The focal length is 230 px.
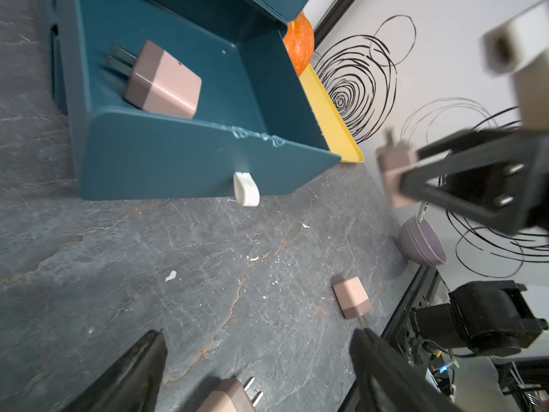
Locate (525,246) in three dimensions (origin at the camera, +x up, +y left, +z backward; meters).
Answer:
(-0.086, -0.565, -0.563)

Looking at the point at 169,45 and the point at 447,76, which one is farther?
the point at 447,76

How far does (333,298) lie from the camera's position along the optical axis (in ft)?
1.084

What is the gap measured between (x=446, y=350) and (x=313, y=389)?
321 millimetres

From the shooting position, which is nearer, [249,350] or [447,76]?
[249,350]

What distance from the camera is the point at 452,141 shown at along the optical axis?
22.0 cm

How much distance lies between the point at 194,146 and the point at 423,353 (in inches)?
18.87

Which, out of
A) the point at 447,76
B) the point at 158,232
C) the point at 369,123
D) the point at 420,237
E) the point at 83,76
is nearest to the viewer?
the point at 83,76

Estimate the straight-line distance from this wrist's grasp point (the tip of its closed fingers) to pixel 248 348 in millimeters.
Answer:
144

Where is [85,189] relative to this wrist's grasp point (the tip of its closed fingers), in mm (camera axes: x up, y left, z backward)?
(59, 88, -15)

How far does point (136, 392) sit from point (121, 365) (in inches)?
0.42

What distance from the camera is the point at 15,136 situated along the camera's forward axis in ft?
0.546

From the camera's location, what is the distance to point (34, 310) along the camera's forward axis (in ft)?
0.438

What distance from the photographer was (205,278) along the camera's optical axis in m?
0.218

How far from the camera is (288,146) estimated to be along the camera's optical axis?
0.155m

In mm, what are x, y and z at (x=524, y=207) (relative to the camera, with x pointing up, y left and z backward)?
(-1, -167, -168)

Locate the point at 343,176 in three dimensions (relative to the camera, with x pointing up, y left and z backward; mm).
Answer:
(64, -162, -560)

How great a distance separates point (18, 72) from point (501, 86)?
2.737ft

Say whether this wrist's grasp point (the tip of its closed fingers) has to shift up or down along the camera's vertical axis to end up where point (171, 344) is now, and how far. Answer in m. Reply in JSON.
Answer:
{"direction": "down", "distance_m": 0.051}

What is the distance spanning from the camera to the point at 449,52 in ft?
1.993

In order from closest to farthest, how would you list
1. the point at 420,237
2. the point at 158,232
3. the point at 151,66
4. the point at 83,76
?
the point at 83,76 < the point at 151,66 < the point at 158,232 < the point at 420,237

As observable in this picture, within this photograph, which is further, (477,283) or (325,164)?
(477,283)

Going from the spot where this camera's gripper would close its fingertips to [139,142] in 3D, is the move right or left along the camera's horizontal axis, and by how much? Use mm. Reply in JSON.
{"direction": "left", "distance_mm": 52}

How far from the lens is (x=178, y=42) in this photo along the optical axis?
22.0 cm

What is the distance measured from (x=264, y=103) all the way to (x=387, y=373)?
0.252m

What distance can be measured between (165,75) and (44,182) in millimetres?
124

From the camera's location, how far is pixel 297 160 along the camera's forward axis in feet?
0.585
